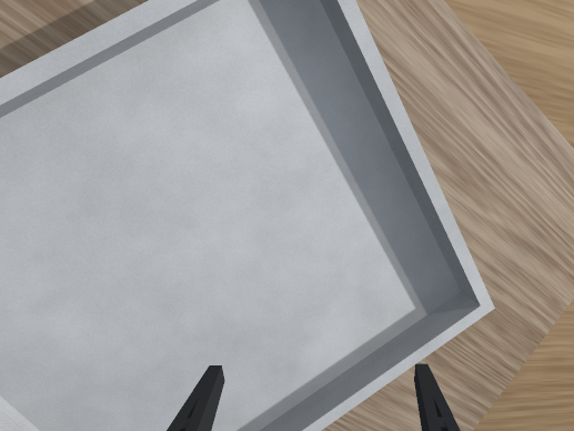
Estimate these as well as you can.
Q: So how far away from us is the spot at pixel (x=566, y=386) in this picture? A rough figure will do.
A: About 12 inches.
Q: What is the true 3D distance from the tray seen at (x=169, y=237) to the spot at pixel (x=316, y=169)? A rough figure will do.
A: About 3 inches.
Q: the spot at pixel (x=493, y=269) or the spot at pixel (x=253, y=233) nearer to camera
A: The spot at pixel (x=253, y=233).
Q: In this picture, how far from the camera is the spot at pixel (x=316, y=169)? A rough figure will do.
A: About 9 inches.
